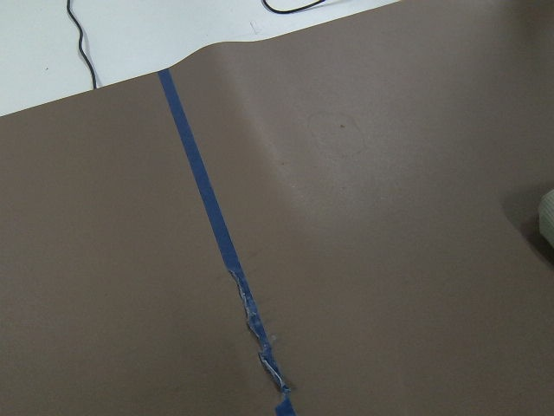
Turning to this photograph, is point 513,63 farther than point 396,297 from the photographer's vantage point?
Yes

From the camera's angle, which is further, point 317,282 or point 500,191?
point 500,191

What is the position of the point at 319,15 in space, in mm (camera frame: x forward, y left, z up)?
(541, -57, 262)

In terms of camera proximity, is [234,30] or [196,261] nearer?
[196,261]

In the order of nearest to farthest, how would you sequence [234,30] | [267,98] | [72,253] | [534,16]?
[72,253] → [267,98] → [534,16] → [234,30]

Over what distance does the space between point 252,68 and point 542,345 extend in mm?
303

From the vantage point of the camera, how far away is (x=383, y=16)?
386 millimetres

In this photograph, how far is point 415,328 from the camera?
0.257m

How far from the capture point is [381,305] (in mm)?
264

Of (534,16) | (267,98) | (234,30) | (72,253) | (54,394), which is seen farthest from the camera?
(234,30)

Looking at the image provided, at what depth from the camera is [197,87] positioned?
0.349 m

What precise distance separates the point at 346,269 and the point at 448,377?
89 mm

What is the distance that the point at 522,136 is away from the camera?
12.66 inches

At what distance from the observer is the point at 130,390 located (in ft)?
0.799

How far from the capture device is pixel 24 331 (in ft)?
0.853

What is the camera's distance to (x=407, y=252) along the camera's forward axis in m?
0.279

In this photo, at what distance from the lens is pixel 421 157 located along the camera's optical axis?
314 mm

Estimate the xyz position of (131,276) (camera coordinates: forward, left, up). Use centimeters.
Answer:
(27.5, 10.0, -4.5)

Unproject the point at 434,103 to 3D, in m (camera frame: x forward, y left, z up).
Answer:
(0.338, -0.132, 0.090)

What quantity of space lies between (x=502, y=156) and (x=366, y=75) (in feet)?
0.425

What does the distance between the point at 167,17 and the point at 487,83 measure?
1.344 feet

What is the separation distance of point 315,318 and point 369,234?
0.233ft

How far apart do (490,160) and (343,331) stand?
0.582ft
